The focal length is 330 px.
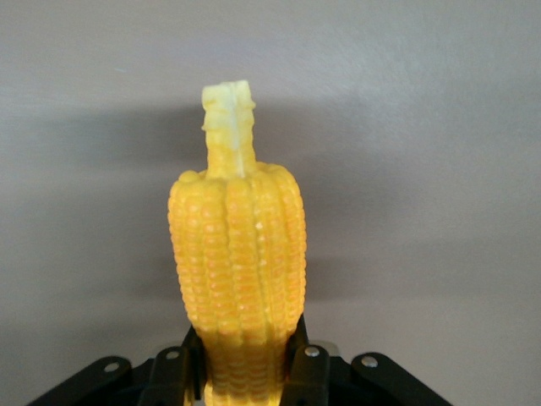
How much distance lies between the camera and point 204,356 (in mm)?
131

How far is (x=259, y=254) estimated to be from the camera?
0.368 feet

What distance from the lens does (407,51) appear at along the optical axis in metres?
0.159

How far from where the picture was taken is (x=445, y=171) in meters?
0.175

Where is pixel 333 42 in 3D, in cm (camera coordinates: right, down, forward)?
(3.0, -7.9, 16.0)

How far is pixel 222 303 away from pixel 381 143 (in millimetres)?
116

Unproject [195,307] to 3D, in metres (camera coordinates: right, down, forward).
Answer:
(-0.029, 0.038, 0.121)

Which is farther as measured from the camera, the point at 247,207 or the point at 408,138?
the point at 408,138

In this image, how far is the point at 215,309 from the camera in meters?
0.117

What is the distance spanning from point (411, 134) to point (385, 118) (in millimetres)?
16

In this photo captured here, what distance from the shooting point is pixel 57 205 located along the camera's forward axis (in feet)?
0.617

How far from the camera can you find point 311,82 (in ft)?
0.542

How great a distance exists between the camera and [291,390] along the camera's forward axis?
0.089 m

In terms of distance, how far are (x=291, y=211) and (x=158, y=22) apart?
0.391ft

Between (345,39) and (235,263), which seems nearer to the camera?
(235,263)

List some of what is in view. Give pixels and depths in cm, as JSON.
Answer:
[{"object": "corn", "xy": [238, 254], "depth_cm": 11.1}]

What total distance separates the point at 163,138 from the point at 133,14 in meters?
0.061
